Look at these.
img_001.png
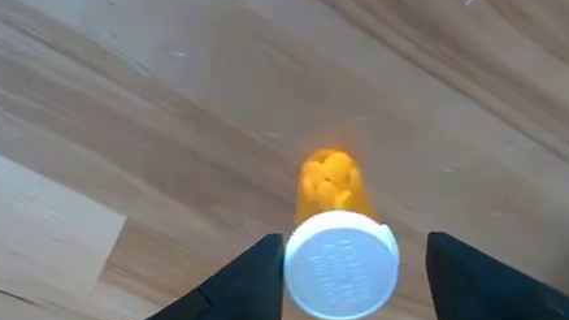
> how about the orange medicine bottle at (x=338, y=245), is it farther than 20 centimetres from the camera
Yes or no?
No
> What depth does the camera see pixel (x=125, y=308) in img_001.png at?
About 17.7 centimetres
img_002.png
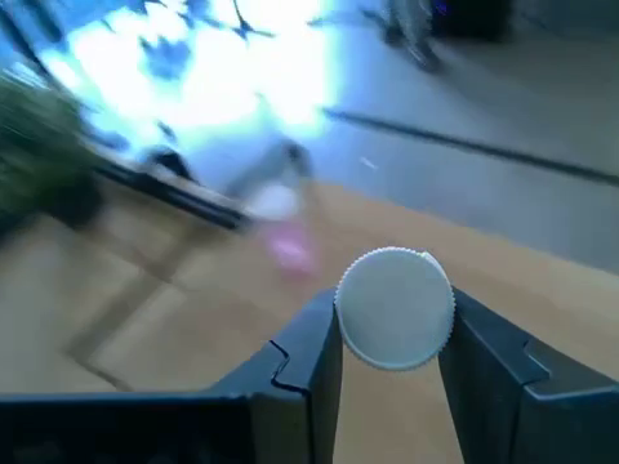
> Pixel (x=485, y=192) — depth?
About 164.9 centimetres
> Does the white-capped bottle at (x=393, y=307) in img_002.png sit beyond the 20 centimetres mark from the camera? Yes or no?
No
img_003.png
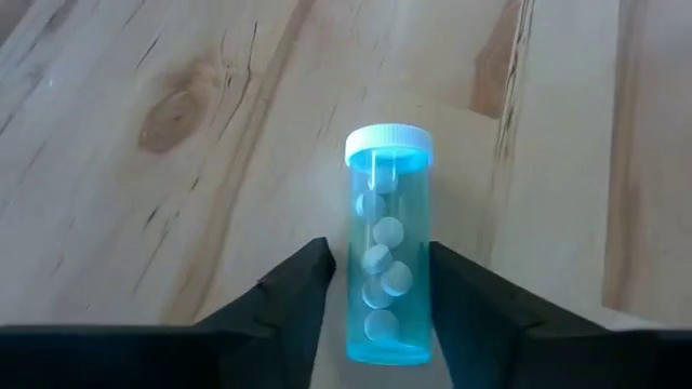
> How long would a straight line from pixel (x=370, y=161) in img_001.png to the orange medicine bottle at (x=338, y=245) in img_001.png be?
About 6.4 centimetres
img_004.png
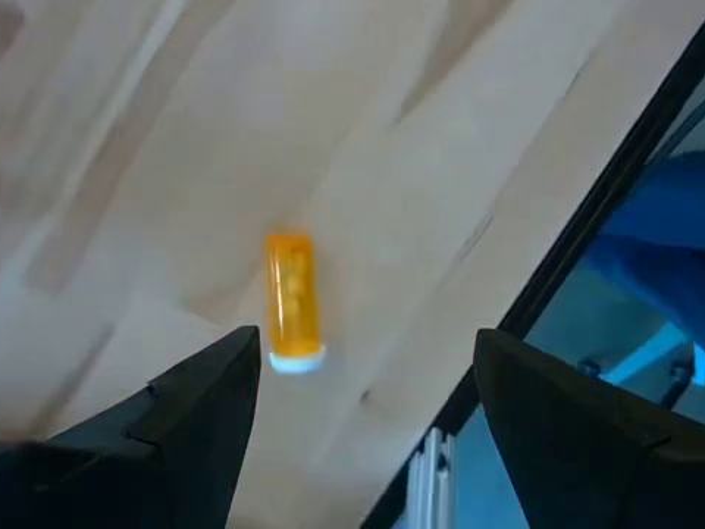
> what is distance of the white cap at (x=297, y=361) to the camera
About 23.3 centimetres
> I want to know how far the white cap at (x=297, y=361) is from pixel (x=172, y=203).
About 9.7 centimetres
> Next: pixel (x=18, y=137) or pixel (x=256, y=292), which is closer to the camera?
Pixel (x=18, y=137)
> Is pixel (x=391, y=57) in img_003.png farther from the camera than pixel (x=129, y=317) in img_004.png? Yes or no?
No
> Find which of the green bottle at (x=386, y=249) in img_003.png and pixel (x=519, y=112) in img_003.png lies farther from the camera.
Pixel (x=519, y=112) in img_003.png
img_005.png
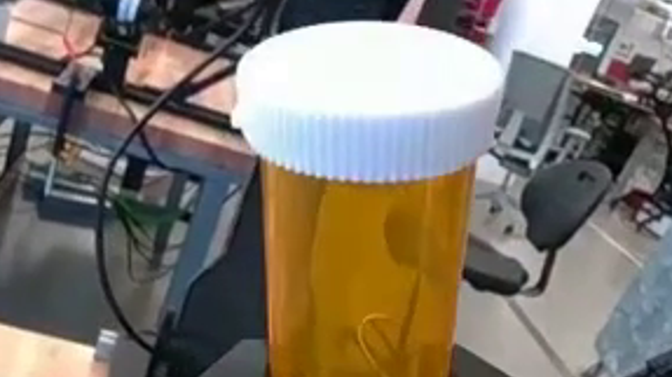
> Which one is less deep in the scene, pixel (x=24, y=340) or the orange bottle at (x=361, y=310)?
The orange bottle at (x=361, y=310)
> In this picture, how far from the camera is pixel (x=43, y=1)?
About 193.0 centimetres
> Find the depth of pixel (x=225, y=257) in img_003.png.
About 9.9 centimetres
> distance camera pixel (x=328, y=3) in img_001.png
About 13.5 centimetres
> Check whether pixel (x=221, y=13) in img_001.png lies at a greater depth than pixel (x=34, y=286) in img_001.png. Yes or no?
No
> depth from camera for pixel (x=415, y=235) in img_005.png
About 7.8 centimetres
